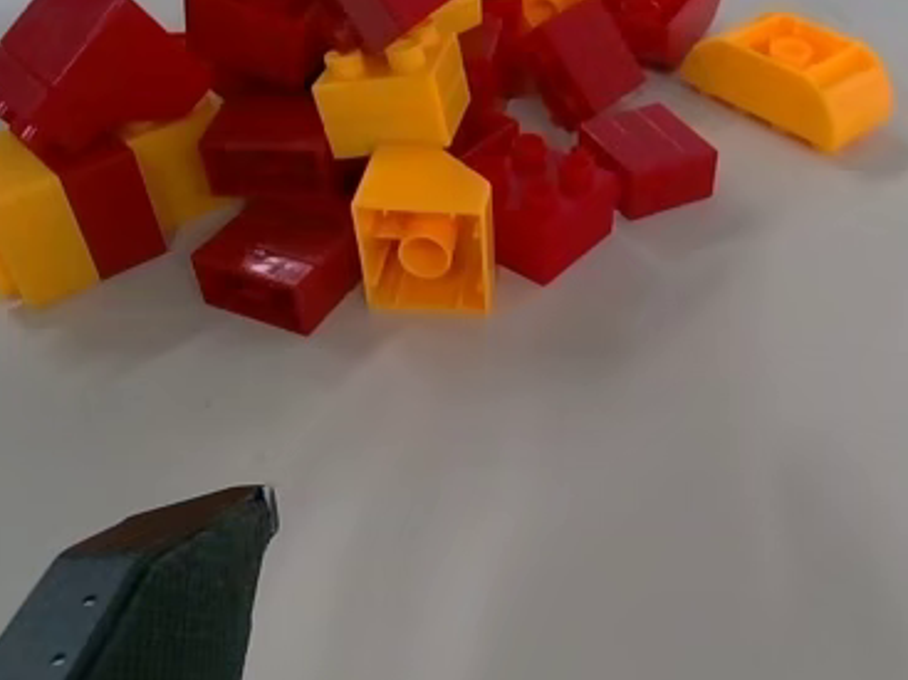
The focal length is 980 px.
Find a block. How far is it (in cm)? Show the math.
Position in the image: (815, 82)
Edges: (718, 34), (887, 118)
Size in the image = √((887 - 718)² + (118 - 34)²) = 189 px
Real size ≈ 5.5 cm
Distance = focal length · real size / size in the image = 980 · 5.5 / 189 = 28.5 cm
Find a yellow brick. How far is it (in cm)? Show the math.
Position in the image: (409, 95)
Edges: (319, 107), (463, 78)
Size in the image = √((463 - 319)² + (107 - 78)²) = 147 px
Real size ≈ 3.5 cm
Distance = focal length · real size / size in the image = 980 · 3.5 / 147 = 23.3 cm
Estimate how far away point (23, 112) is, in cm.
21.3
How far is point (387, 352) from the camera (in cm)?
22.2
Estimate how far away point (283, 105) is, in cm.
23.8
